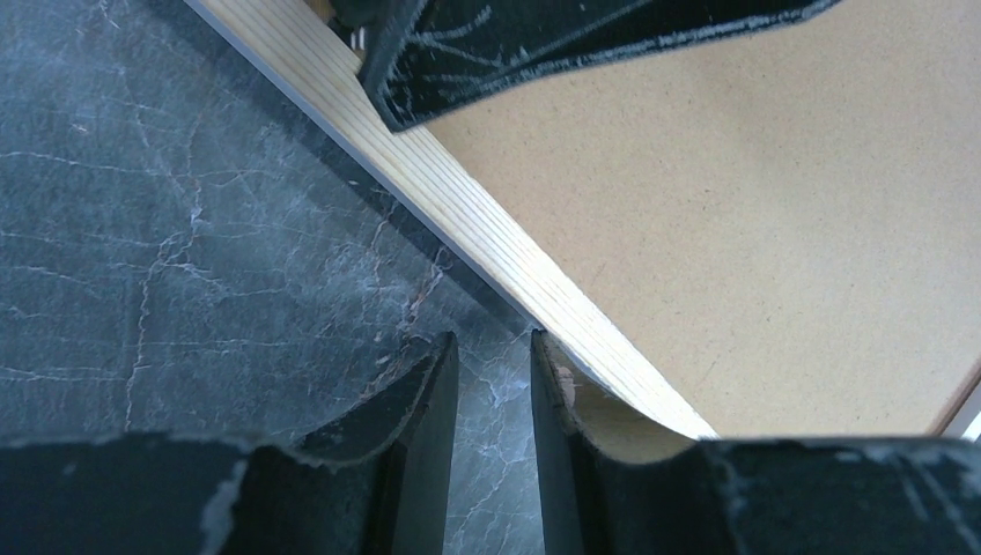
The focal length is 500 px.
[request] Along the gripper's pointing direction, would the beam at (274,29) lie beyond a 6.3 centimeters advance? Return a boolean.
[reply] False
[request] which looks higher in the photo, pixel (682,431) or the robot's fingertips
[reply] The robot's fingertips.
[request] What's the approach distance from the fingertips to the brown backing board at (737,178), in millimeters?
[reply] Around 53 millimeters.
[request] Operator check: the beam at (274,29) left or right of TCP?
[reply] Left.
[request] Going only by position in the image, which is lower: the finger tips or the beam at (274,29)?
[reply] The finger tips.
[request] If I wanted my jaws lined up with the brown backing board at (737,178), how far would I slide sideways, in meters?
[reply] Right by 0.084 meters.
